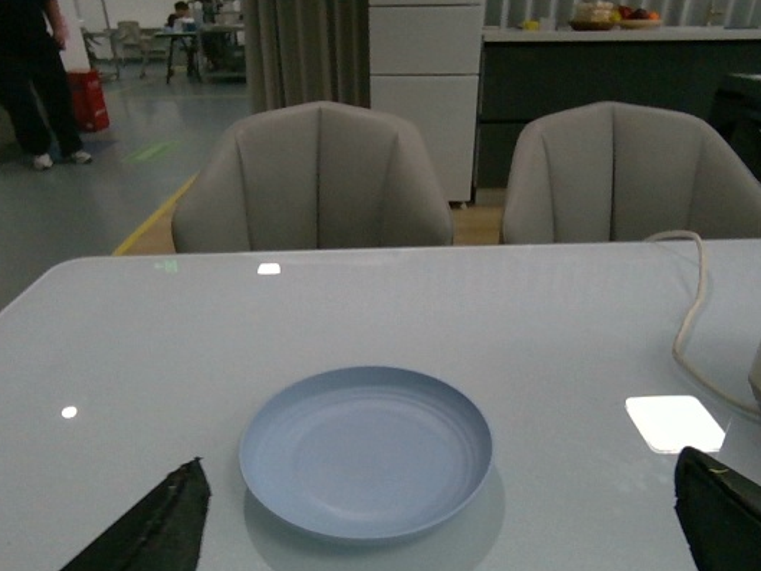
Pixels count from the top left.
[request] Is the plate more than 33 cm in width?
[reply] Nope.
[request] which is nearer, the plate or the white counter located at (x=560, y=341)
Reply in plain English.
[reply] the plate
